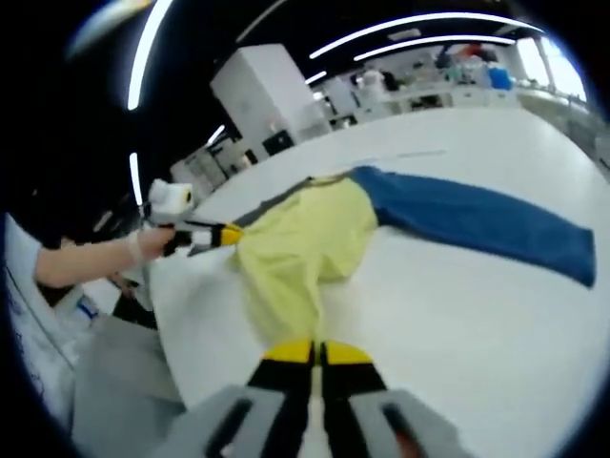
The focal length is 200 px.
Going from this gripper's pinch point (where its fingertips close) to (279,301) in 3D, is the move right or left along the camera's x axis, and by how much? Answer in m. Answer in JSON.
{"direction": "left", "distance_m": 0.043}

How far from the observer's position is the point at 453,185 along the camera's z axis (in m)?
0.231

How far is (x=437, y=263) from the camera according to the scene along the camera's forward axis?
0.544 ft

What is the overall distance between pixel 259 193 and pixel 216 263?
35.8 cm

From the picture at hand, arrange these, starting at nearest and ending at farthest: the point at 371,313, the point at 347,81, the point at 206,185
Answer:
1. the point at 371,313
2. the point at 347,81
3. the point at 206,185

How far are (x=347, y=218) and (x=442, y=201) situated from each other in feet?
0.453

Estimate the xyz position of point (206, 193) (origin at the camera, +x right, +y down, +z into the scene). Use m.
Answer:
(-3.087, -1.508, 5.039)

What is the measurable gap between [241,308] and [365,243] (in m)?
0.185

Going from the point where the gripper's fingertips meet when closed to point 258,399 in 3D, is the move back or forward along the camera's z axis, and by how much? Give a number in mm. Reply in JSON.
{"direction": "back", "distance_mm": 72}

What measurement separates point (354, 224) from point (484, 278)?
17.5 cm

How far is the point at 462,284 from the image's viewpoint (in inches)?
5.35

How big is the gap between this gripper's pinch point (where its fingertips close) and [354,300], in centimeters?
6.4

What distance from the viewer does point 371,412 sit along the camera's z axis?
48 mm

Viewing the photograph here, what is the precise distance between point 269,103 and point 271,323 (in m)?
2.983

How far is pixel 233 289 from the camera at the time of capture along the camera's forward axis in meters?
0.298

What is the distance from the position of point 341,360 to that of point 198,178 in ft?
20.129

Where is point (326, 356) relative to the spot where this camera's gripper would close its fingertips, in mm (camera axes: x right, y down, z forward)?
(-5, 2, -35)

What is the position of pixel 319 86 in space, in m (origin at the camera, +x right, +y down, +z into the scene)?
(0.180, -4.602, 4.435)

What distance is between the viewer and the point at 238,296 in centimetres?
27.7

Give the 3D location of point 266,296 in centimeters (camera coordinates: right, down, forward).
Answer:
(-4.6, 4.9, 18.7)

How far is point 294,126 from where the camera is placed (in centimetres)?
248.9

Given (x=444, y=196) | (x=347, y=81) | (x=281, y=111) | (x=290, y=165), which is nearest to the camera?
(x=444, y=196)

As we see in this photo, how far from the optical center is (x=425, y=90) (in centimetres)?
154.6

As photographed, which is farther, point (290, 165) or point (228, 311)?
point (290, 165)

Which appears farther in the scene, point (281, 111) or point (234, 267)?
point (281, 111)

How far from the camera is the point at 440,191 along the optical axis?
0.236m

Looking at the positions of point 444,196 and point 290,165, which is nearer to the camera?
point 444,196
